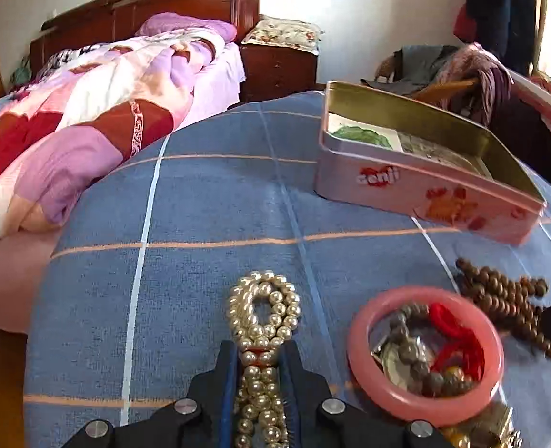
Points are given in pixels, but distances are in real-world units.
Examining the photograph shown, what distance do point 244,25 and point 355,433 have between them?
90.39 inches

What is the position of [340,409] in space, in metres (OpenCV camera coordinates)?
(0.019, 0.051, 0.070)

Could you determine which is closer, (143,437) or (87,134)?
(143,437)

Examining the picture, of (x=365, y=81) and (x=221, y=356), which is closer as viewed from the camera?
(x=221, y=356)

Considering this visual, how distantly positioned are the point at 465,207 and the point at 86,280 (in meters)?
0.25

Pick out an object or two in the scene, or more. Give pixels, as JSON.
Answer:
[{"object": "pink bangle", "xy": [423, 355]}, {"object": "white pearl necklace", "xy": [264, 301]}]

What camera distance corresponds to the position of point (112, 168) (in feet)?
1.44

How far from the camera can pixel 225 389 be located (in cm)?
7.9

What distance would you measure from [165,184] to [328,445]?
0.19 meters

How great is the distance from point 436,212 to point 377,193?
50 mm

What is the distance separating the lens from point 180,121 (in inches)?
26.49

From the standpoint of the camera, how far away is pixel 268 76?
1.95m

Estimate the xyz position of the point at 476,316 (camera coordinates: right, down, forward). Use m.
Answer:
(0.105, 0.042, 0.119)

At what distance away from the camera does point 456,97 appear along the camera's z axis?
964 millimetres

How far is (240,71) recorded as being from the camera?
5.849 ft

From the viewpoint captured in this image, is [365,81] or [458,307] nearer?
[458,307]

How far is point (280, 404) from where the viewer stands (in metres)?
0.10

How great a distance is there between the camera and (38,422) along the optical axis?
73 mm
